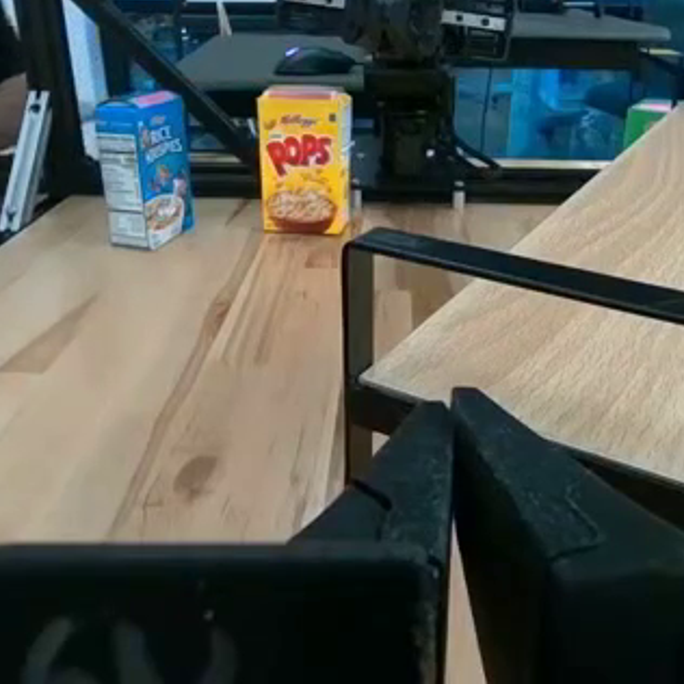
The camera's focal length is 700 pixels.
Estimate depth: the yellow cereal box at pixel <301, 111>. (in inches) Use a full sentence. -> The yellow cereal box at pixel <301, 111> has a depth from the camera of 23.8 in.
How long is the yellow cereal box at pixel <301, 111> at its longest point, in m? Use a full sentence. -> In real life, the yellow cereal box at pixel <301, 111> is about 0.128 m long.
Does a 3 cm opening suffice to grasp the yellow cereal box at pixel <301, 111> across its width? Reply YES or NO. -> NO
